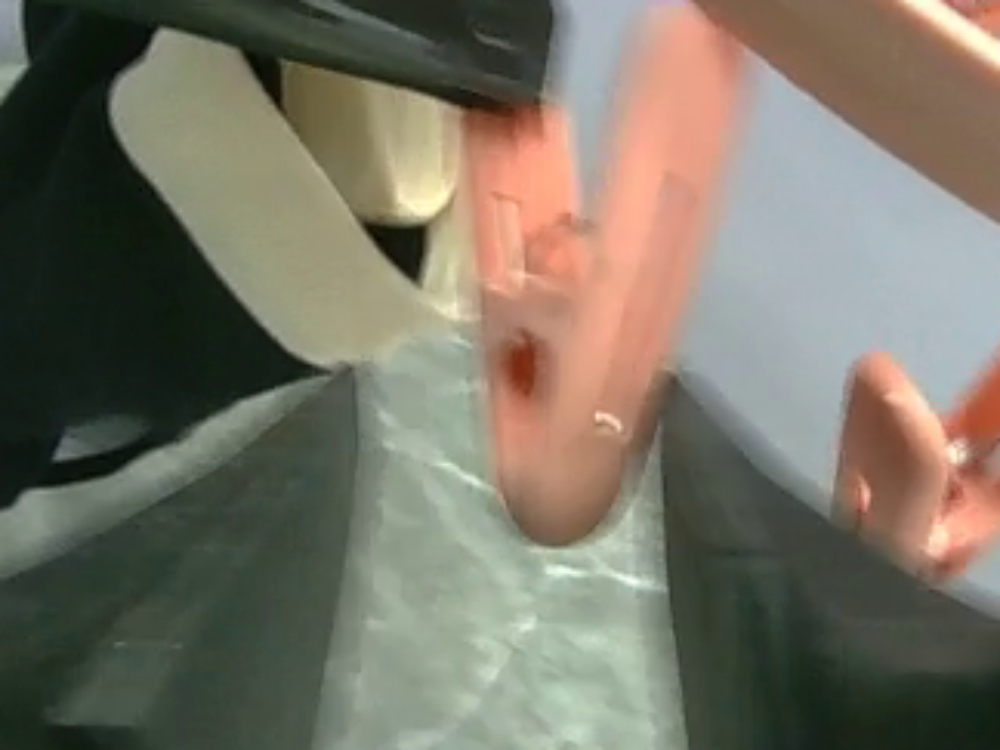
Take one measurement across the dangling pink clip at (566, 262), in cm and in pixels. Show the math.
True size ~ 2.5 cm
Edges: (476, 241), (689, 291)
Size in the image = sqrt((689 - 476)**2 + (291 - 241)**2) = 219 px
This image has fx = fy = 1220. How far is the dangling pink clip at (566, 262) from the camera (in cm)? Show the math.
Depth = focal length * true size / size in the image = 1220 * 2.5 / 219 = 13.9 cm
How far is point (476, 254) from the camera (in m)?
0.140
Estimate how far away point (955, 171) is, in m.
0.123
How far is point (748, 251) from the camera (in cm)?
62.4
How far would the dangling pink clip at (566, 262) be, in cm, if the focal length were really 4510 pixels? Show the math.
Depth = focal length * true size / size in the image = 4510 * 2.5 / 219 = 51.5 cm
